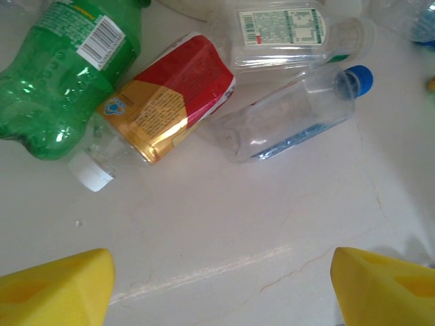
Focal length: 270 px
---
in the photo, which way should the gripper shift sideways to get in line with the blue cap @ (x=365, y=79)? right
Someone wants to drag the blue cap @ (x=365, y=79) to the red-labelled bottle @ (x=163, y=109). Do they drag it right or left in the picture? left
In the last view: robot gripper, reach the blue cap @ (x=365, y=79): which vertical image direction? up
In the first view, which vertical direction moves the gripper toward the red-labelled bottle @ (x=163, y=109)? up
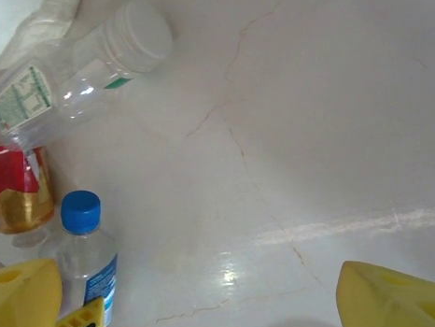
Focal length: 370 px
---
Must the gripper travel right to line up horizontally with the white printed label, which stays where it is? No
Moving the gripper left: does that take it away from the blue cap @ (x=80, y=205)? No
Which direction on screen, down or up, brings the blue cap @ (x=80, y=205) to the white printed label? up
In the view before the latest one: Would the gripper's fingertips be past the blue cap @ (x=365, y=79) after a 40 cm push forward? Yes
